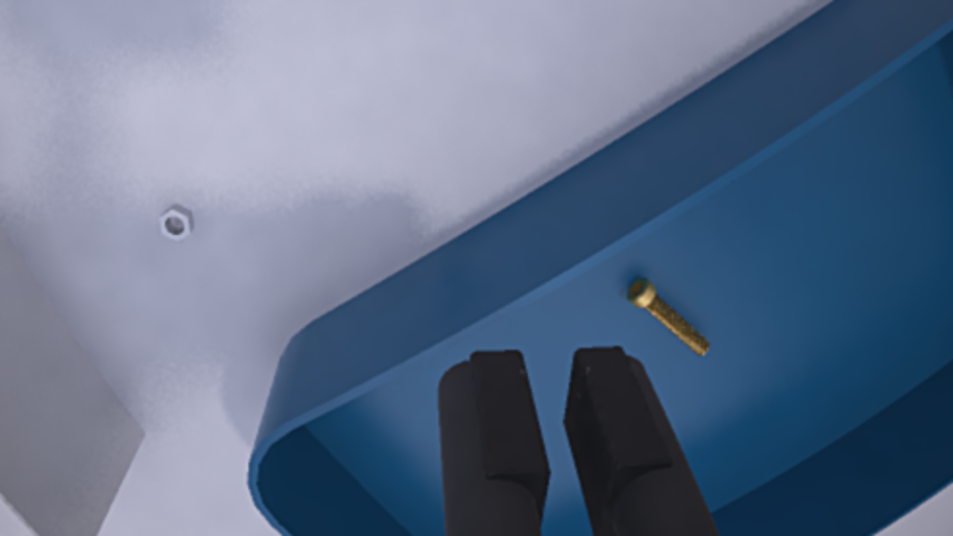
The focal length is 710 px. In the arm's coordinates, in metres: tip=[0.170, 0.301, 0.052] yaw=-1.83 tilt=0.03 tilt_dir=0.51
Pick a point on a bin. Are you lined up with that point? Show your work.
Bin: at (794, 278)
Spot straight below the gripper: (488, 175)
Offset right in the image ≈ 0.110 m
Offset up in the image ≈ -0.036 m
Image right, in the arm's axes = (cos(yaw), sin(yaw)) = (cos(-1.83), sin(-1.83)) = (-0.256, -0.967)
Image up, in the arm's axes = (-sin(yaw), cos(yaw)) = (0.967, -0.256)
Move = offset right · image right + offset up · image up = 0.110 · (-0.256, -0.967) + (-0.036) · (0.967, -0.256) = (-0.063, -0.097) m
New position = tip + move = (0.170, 0.301) + (-0.063, -0.097) = (0.107, 0.204) m
Length of the move = √((-0.063)² + (-0.097)²) = 0.116 m
Lined up (within 0.02 m)? 0.116 ≥ 0.02, so no
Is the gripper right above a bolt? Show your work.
Bolt: at (666, 315)
Spot straight below the gripper: (488, 175)
Offset right in the image ≈ 0.059 m
Offset up in the image ≈ -0.043 m
Image right, in the arm's axes = (cos(yaw), sin(yaw)) = (cos(-1.83), sin(-1.83)) = (-0.256, -0.967)
Image up, in the arm's axes = (-sin(yaw), cos(yaw)) = (0.967, -0.256)
Move = offset right · image right + offset up · image up = 0.059 · (-0.256, -0.967) + (-0.043) · (0.967, -0.256) = (-0.057, -0.046) m
New position = tip + move = (0.170, 0.301) + (-0.057, -0.046) = (0.113, 0.255) m
Length of the move = √((-0.057)² + (-0.046)²) = 0.073 m
Lined up (within 0.02 m)? 0.073 ≥ 0.02, so no
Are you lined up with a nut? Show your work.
Nut: at (171, 228)
Spot straight below the gripper: (488, 175)
Offset right in the image ≈ -0.099 m
Offset up in the image ≈ -0.017 m
Image right, in the arm's axes = (cos(yaw), sin(yaw)) = (cos(-1.83), sin(-1.83)) = (-0.256, -0.967)
Image up, in the arm's axes = (-sin(yaw), cos(yaw)) = (0.967, -0.256)
Move = offset right · image right + offset up · image up = -0.099 · (-0.256, -0.967) + (-0.017) · (0.967, -0.256) = (0.009, 0.100) m
New position = tip + move = (0.170, 0.301) + (0.009, 0.100) = (0.179, 0.401) m
Length of the move = √(0.009² + 0.100²) = 0.100 m
Lined up (within 0.02 m)? 0.100 ≥ 0.02, so no
